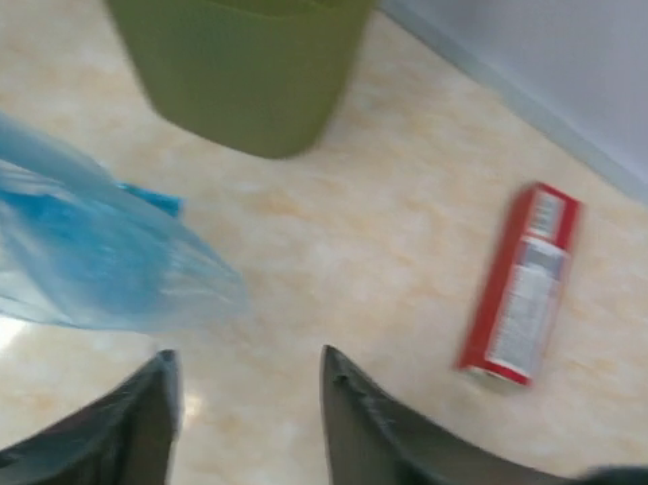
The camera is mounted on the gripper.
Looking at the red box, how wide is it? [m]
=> 0.060 m.
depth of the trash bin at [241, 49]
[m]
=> 0.366 m.
